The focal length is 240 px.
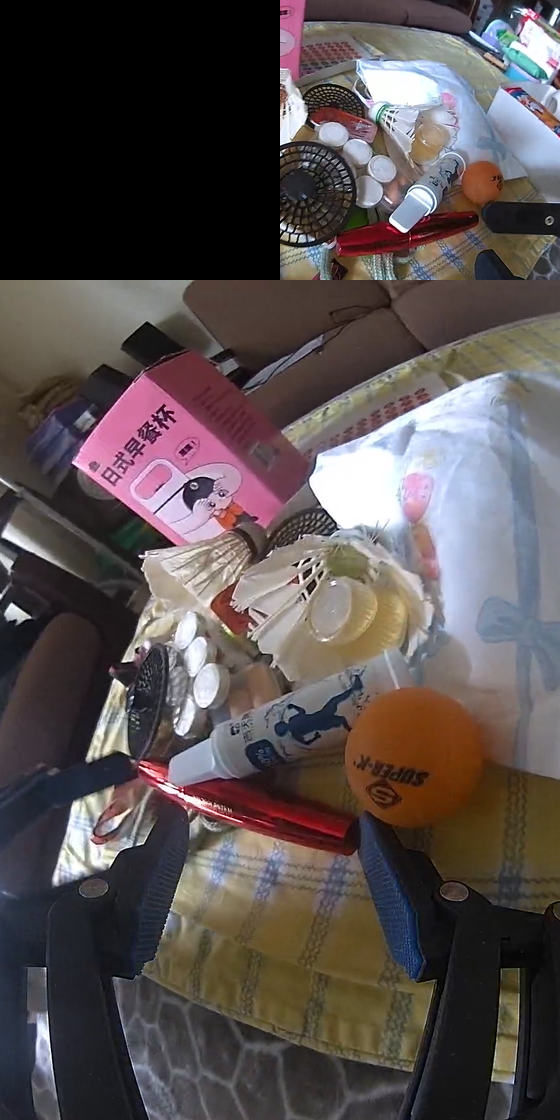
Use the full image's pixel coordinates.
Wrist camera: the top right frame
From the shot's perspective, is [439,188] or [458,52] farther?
[458,52]

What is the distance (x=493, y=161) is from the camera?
23.5cm

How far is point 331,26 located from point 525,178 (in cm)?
43.8

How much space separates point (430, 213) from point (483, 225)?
6.9 cm

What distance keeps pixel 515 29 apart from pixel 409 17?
58.3 cm

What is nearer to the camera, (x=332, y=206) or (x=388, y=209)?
(x=332, y=206)

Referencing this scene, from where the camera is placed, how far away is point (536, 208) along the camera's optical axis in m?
0.13

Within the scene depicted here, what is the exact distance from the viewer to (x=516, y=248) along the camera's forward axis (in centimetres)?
19.4

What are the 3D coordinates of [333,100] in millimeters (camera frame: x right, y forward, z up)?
(-84, 228, 41)

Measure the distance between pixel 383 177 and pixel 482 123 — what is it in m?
0.13

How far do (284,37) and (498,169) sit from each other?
23.5cm

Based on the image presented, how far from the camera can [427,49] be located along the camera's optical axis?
0.52m

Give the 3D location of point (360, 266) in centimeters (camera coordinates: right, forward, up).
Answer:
(-3.5, 13.2, -7.8)

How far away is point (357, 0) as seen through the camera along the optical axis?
94.6 cm

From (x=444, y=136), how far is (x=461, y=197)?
0.06 metres

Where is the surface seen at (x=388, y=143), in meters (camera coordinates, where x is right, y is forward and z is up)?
(-0.028, 0.214, -0.003)

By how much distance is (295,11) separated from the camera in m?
0.19

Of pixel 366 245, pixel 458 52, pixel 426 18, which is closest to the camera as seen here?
pixel 366 245

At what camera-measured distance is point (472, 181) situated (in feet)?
0.64

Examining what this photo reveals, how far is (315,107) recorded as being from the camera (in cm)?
21.4

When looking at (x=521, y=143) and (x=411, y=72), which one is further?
(x=521, y=143)

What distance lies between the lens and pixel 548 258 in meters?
0.20

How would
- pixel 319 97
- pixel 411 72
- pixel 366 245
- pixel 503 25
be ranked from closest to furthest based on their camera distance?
pixel 366 245 < pixel 319 97 < pixel 411 72 < pixel 503 25
